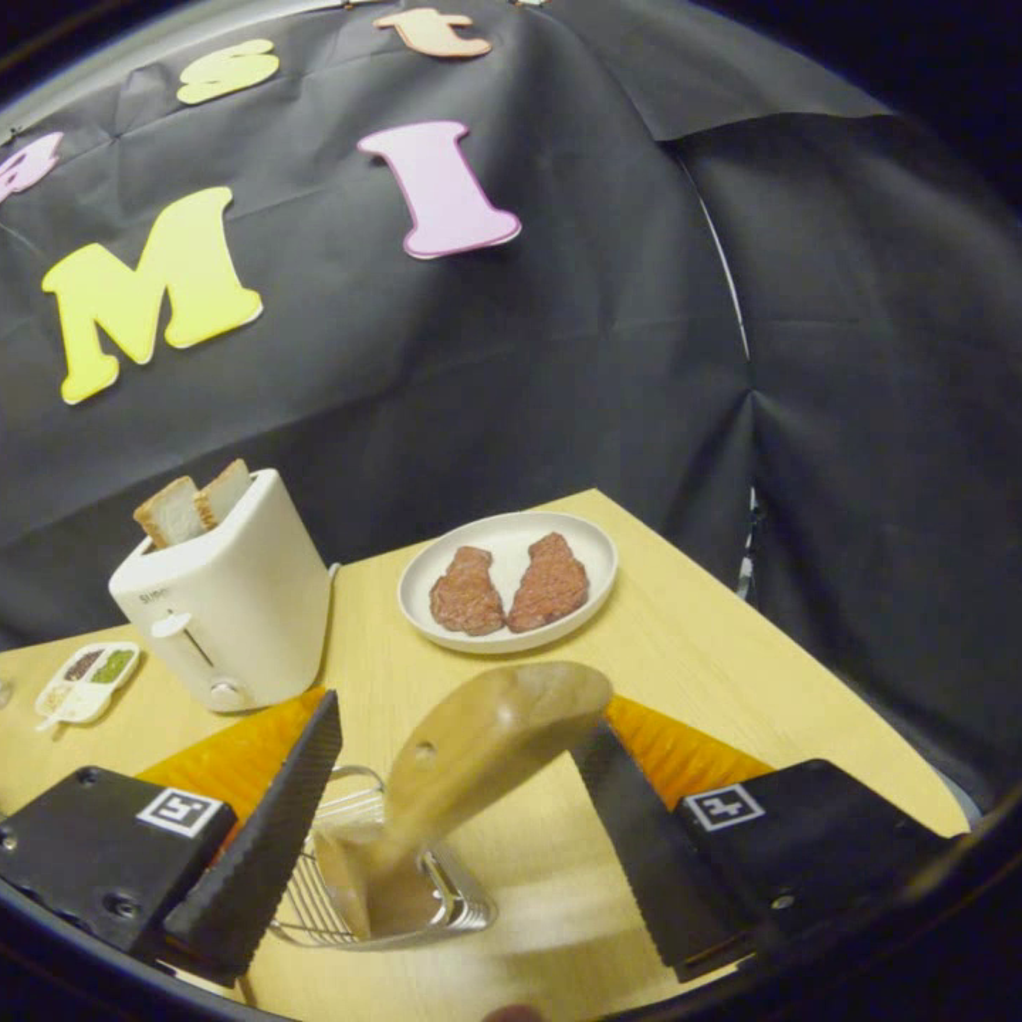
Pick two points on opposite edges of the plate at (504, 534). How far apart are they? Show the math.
Actual span ≈ 19.3 cm
Edges: (401, 610), (616, 556)
Apparent span = √((616 − 401)² + (610 − 556)²) = 222 px
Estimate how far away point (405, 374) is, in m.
0.588
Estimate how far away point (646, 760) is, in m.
0.090
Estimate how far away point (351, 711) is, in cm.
31.0
